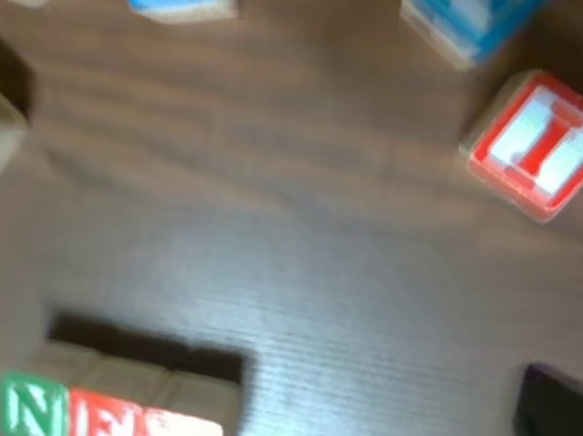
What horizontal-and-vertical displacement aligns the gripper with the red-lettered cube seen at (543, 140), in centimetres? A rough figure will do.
right by 9 and up by 3
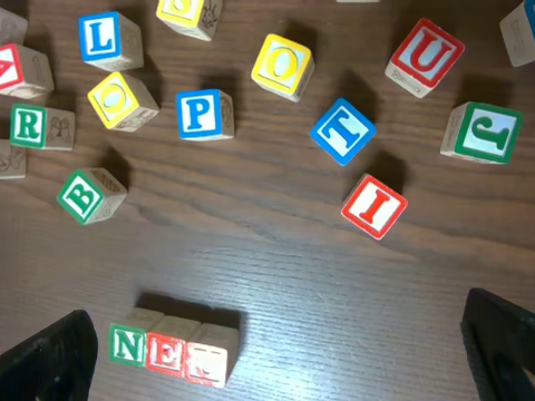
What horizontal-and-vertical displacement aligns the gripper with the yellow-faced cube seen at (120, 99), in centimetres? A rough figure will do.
left by 10 and up by 3
